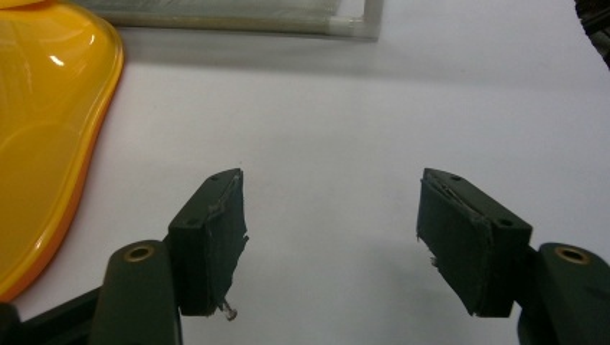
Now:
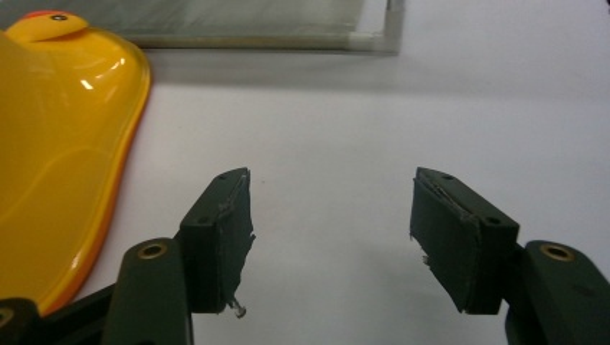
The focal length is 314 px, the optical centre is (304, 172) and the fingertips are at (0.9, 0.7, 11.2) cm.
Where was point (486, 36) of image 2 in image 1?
[462, 26]
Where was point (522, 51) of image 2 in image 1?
[496, 41]
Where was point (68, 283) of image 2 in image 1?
[32, 263]
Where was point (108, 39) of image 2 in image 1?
[78, 13]
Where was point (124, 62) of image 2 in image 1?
[95, 38]
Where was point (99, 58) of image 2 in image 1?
[69, 32]
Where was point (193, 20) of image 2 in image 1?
out of view
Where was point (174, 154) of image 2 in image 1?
[149, 133]
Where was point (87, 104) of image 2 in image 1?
[53, 78]
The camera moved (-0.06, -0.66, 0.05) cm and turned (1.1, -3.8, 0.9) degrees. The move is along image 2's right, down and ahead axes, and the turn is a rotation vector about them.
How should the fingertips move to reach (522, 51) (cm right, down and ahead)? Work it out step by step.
Match in image 1: (496, 41)
Lens distortion: small, but the point shifts too little to triangulate reliably
Estimated depth ≈ 18.8 cm
Right of the camera ≈ 13.2 cm
Down from the camera ≈ -7.4 cm
Offset = (right, down, depth) − fingertips = (13.2, -7.4, 18.8) − (0.9, 0.7, 11.2) = (12.3, -8.1, 7.6) cm
Would closing now pinch that exact spot? no
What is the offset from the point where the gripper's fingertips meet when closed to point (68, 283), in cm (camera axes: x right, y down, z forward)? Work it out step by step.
Match in image 1: (32, 263)
Lens distortion: small, but the point shifts too little to triangulate reliably
Estimated depth ≈ 13.0 cm
Right of the camera ≈ -9.9 cm
Down from the camera ≈ 4.7 cm
Offset = (right, down, depth) − fingertips = (-9.9, 4.7, 13.0) − (0.9, 0.7, 11.2) = (-10.8, 4.0, 1.8) cm
Would closing now pinch that exact spot? no
